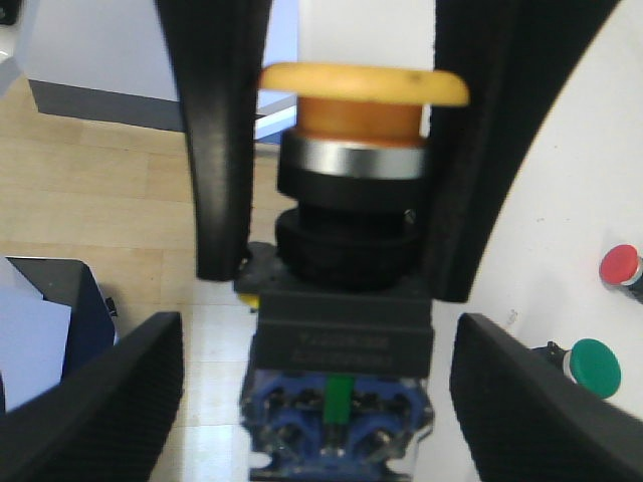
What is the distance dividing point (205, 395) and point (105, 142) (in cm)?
61.4

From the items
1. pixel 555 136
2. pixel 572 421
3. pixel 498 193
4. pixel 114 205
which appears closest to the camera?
pixel 572 421

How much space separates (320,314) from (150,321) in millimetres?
40

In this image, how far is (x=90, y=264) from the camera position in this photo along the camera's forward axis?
104.5cm

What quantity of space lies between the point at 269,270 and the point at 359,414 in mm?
32

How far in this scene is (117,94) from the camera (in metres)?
1.077

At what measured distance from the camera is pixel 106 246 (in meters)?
1.065

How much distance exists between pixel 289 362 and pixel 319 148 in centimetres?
3.9

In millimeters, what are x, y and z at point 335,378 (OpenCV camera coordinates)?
(3, 27, 91)

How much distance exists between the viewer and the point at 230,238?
0.101 metres

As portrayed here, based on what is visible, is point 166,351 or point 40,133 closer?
point 166,351

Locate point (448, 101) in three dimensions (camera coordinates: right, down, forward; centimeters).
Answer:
(2.3, -2.2, 8.7)

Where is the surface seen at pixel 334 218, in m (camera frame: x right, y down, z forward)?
(0.003, -0.002, 0.093)

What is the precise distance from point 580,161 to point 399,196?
48.6cm

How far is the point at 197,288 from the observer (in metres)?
1.103

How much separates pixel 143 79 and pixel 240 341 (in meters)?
0.603

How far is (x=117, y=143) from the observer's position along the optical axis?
115.3 cm

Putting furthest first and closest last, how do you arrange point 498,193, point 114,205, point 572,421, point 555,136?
1. point 114,205
2. point 555,136
3. point 498,193
4. point 572,421

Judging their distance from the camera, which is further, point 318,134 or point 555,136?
point 555,136

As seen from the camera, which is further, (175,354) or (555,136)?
(555,136)

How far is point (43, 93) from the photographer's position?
3.507 ft

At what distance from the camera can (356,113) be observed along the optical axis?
0.086m

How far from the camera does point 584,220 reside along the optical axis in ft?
1.572
